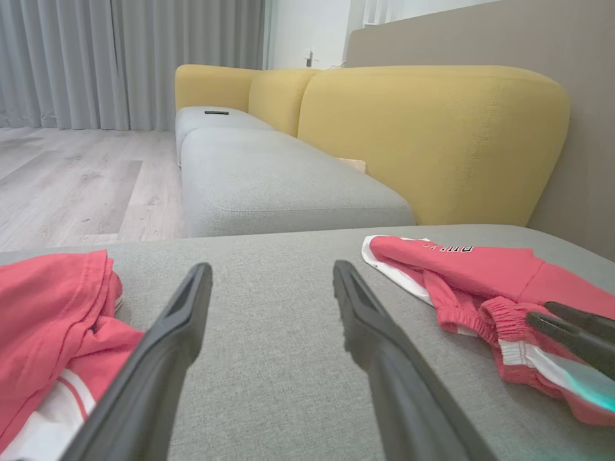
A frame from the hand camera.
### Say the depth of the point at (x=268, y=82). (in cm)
I'd estimate 215.6 cm.

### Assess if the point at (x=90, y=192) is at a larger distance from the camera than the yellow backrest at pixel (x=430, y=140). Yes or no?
yes

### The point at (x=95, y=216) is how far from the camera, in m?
I'd say 1.269 m.

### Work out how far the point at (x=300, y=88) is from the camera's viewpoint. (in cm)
169.2 cm or so.

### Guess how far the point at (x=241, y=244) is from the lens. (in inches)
Looks like 17.4 in.

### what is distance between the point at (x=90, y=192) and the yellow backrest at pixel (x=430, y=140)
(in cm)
Approximately 157.8 cm.

